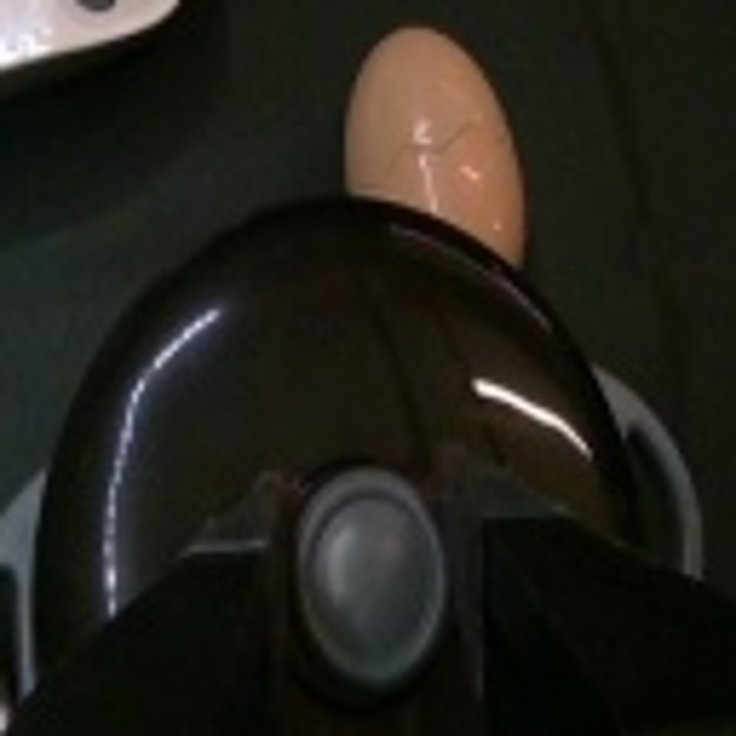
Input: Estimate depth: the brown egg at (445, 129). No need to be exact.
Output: 255 millimeters
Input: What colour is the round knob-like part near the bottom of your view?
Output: The round knob-like part is grey.
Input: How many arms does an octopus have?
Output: An octopus has eight arms.
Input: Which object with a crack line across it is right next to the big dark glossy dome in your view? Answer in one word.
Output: Egg
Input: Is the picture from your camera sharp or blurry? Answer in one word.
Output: Blurry
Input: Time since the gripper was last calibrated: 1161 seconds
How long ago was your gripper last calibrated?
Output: 1161 seconds ago
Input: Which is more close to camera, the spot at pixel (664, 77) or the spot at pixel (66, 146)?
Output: The spot at pixel (66, 146)
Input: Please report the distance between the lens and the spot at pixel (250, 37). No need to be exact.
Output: 281 millimeters
